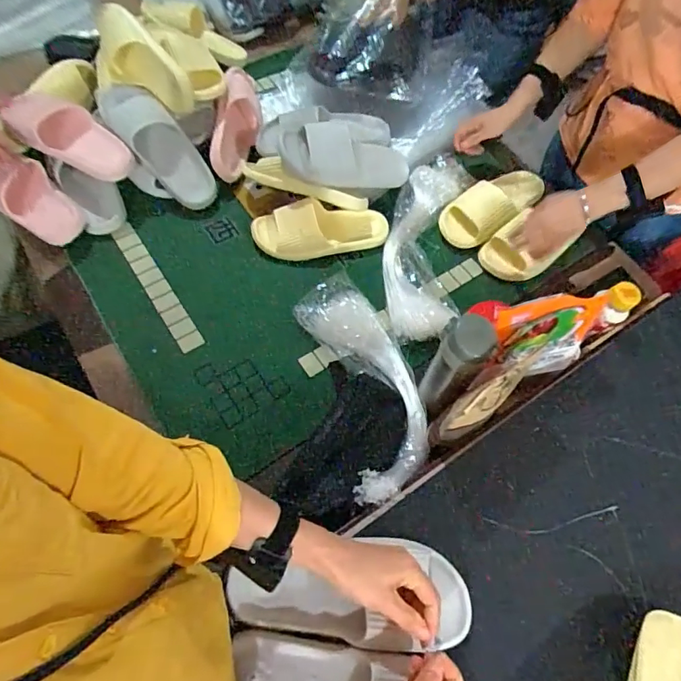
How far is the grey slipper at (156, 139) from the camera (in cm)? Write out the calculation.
Opposite edges: (112, 85), (196, 210)
Real span parallel to the image plane ≈ 28.8 cm
Span in pixels = √((196 - 112)² + (210 - 85)²) = 151 px
Focal length ≈ 480 px
Depth = focal length · real span / span in pixels = 480 · 28.8 / 151 = 91.5 cm
